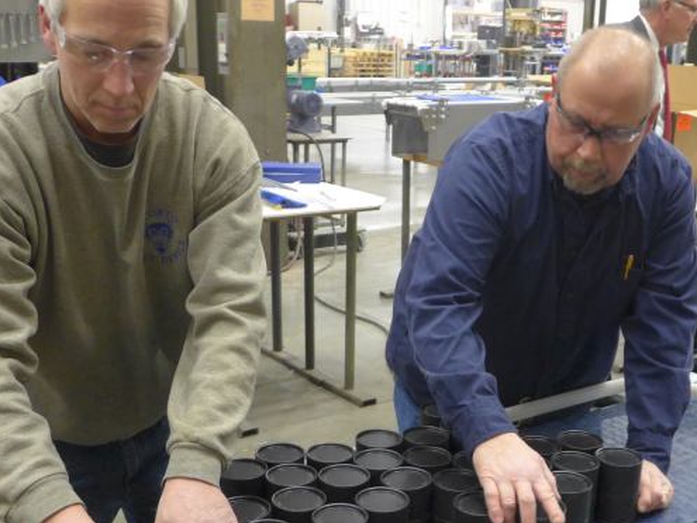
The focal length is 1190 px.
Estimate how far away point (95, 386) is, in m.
1.771
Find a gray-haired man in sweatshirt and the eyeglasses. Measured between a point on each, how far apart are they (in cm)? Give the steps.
Gray-haired man in sweatshirt: pixel (102, 286), depth ≈ 168.4 cm
Eyeglasses: pixel (111, 55), depth ≈ 147.1 cm
Difference in the image plane ≈ 28.2 cm
Depth difference = 168.4 - 147.1 = 21.3 cm
Straight-line distance = sqrt(difference in the image plane^2 + depth difference^2) = sqrt(28.2^2 + 21.3^2) = 35.3 cm
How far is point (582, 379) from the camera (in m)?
2.048
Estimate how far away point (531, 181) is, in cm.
180.1
